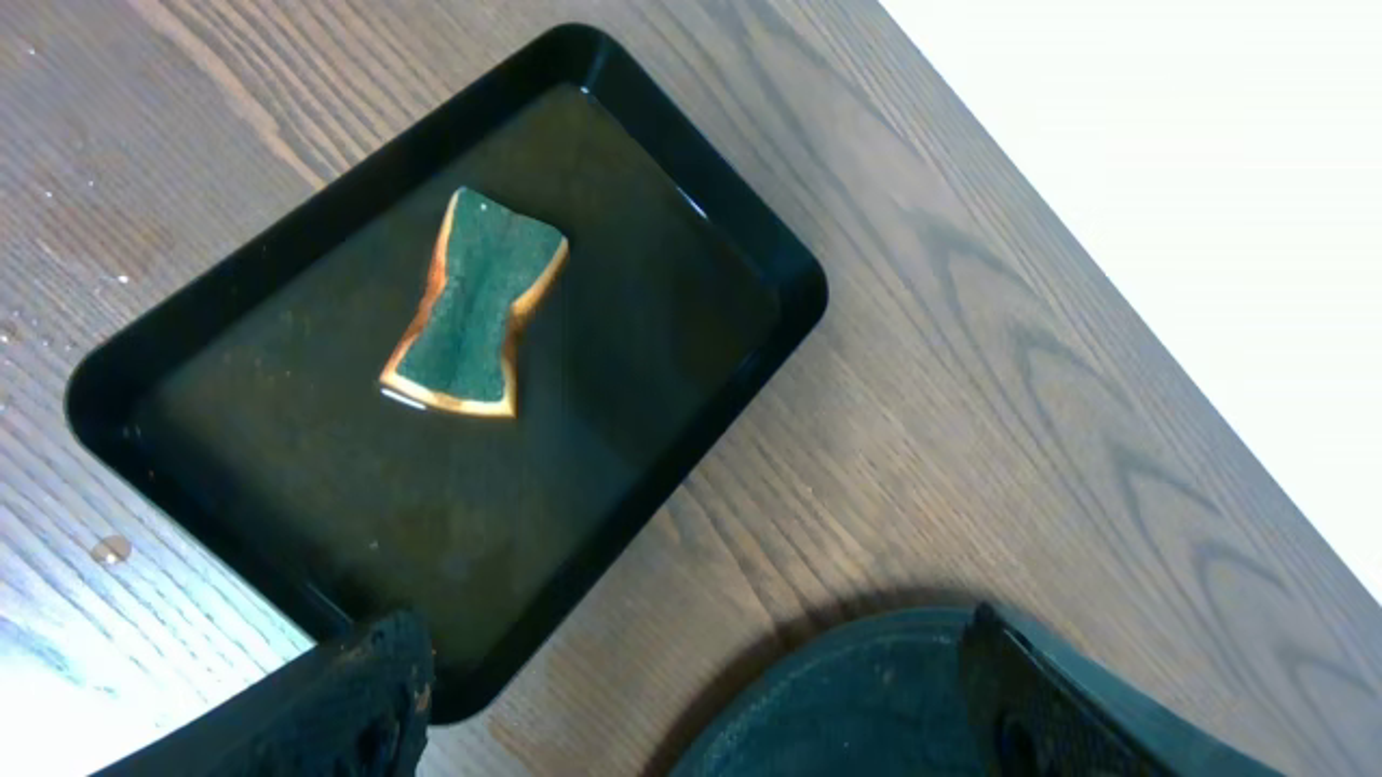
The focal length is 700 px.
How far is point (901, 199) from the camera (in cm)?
43.4
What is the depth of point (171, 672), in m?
0.261
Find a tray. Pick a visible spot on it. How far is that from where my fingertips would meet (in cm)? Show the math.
Where the fingertips would meet: at (690, 637), depth: about 9.5 cm
Tray: at (376, 506), depth: about 29.4 cm
Ahead = object depth - fingertip depth = 29.4 - 9.5 = 19.9 cm
Right of the fingertips: about -13.4 cm
Down from the fingertips: about 1.5 cm
Total distance = sqrt(ahead^2 + right^2 + down^2) = sqrt(19.9^2 + (-13.4)^2 + 1.5^2) = 24.0 cm
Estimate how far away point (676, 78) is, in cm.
39.0
